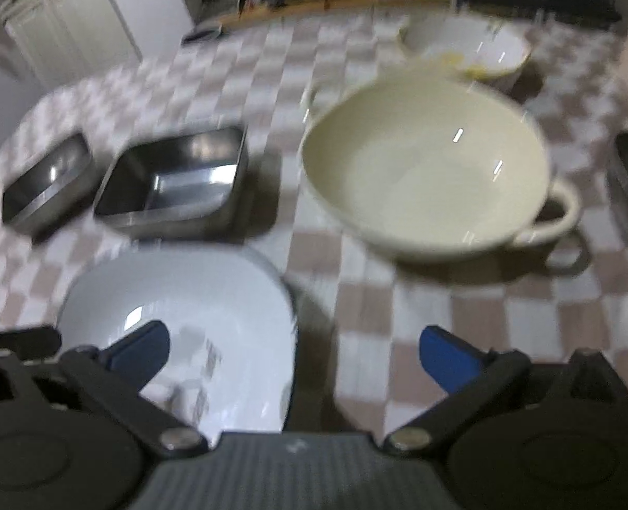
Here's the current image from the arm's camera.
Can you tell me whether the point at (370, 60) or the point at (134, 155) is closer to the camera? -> It looks like the point at (134, 155) is nearer.
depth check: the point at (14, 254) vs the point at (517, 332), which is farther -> I'd go with the point at (14, 254).
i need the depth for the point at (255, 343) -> It's about 24.1 cm away.
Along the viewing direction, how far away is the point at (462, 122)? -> Depth: 30.3 cm.
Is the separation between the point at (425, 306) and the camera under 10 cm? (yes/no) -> No
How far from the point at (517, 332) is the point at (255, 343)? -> I'd say 17.0 cm.
